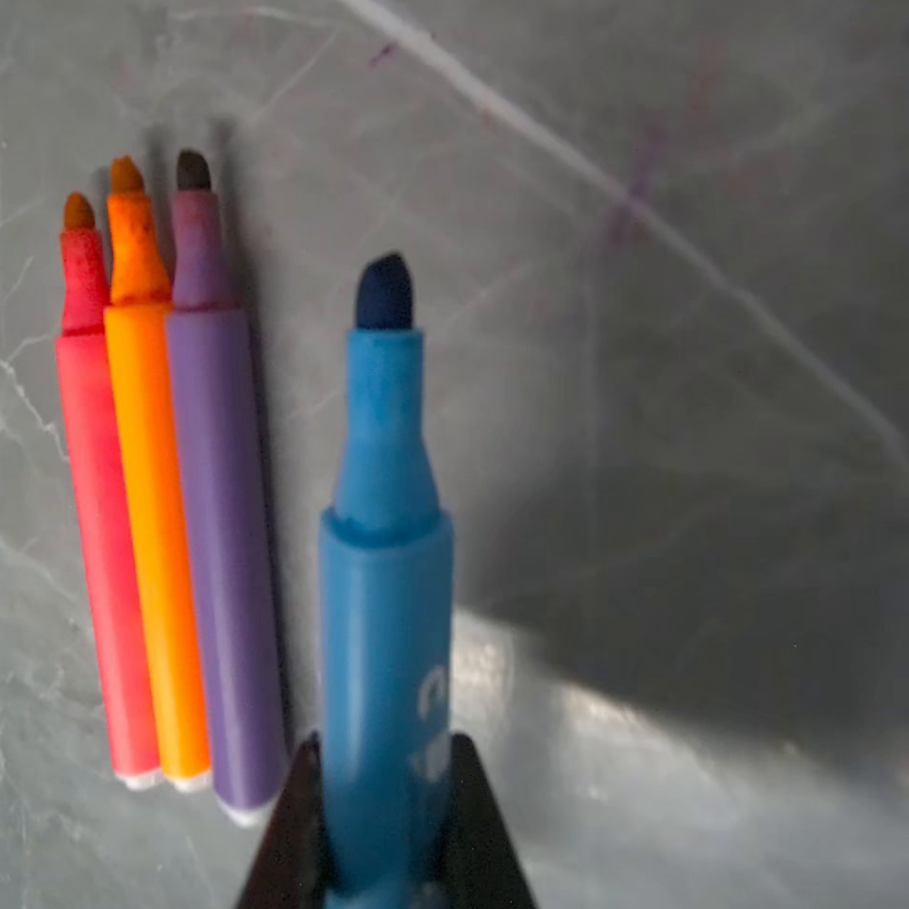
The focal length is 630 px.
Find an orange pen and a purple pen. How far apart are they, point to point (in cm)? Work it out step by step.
Orange pen: pixel (138, 308), depth ≈ 12.0 cm
Purple pen: pixel (207, 324), depth ≈ 11.2 cm
Difference across the image ≈ 1.6 cm
Depth difference = 12.0 - 11.2 = 0.8 cm
Distance = √(difference across the image² + depth difference²) = √(1.6² + 0.8²) = 1.8 cm
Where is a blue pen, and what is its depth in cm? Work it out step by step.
Location: (389, 536)
Edges: (323, 624), (451, 624)
Span in pixels = 451 - 323 = 128 px
True span ≈ 1.3 cm
Distance from the camera = focal length · true span / span in pixels = 630 · 1.3 / 128 = 6.4 cm
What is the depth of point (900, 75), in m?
0.07
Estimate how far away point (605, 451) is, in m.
0.10
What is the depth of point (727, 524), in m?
0.09
